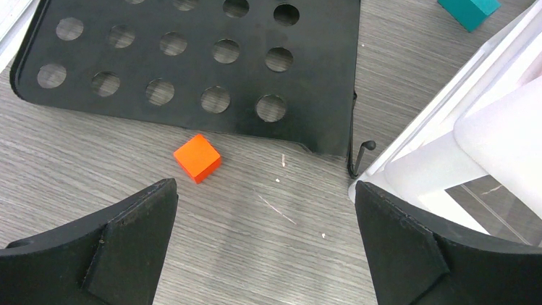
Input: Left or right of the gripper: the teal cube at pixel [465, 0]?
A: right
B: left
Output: A: right
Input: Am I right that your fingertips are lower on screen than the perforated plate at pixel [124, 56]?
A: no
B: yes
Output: B: yes
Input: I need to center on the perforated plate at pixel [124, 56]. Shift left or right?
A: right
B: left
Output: B: left
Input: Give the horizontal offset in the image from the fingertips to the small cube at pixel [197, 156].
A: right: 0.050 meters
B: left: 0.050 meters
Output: B: left: 0.050 meters
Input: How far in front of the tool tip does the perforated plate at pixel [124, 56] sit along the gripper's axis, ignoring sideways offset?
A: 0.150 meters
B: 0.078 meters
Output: A: 0.150 meters
